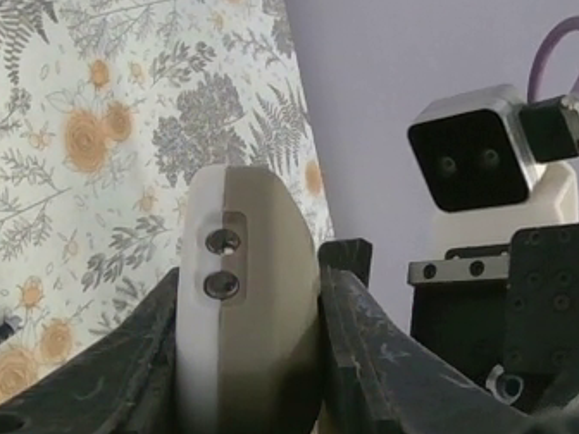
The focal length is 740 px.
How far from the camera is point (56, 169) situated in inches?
19.63

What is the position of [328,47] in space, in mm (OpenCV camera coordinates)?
(44, -195, 846)

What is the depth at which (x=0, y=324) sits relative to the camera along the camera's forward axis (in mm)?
447

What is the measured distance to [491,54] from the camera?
2.523 ft

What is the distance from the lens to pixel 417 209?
858 millimetres

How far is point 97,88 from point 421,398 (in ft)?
1.628

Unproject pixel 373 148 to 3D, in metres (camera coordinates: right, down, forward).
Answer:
(0.096, -0.079, 0.858)

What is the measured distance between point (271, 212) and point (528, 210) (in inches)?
7.40

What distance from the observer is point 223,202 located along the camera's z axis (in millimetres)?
115

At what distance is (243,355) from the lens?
10.1 cm

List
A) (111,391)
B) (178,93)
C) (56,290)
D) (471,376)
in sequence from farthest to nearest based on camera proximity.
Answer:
(178,93) > (56,290) > (471,376) > (111,391)

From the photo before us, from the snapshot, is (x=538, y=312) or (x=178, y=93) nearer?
(x=538, y=312)

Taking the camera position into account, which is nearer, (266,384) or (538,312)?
(266,384)

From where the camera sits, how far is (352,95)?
2.789 ft

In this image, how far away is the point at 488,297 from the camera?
275 millimetres

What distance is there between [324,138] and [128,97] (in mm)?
351

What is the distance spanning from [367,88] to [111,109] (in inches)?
14.49

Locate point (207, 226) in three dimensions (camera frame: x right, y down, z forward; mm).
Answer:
(-12, 1, 112)

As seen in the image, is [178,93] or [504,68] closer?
[178,93]

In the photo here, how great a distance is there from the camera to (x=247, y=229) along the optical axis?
11.3cm

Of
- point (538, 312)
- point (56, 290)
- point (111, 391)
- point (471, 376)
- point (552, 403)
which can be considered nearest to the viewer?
point (111, 391)

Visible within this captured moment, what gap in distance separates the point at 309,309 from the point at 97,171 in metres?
0.450
